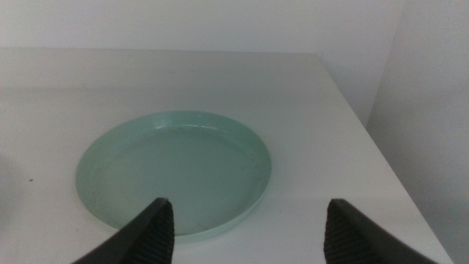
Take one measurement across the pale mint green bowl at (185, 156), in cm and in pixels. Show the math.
True size ≈ 18.4 cm
Edges: (85, 153), (262, 192)
Size in pixels = √((262 − 85)² + (192 − 153)²) = 181 px
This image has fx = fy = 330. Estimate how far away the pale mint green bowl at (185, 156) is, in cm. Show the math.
Depth = focal length × true size / size in pixels = 330 × 18.4 / 181 = 33.5 cm
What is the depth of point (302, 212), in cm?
29.9
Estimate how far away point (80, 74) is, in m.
0.527
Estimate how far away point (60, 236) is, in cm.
27.1
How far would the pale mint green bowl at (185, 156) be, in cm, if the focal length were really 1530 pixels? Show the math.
Depth = focal length × true size / size in pixels = 1530 × 18.4 / 181 = 155.5 cm
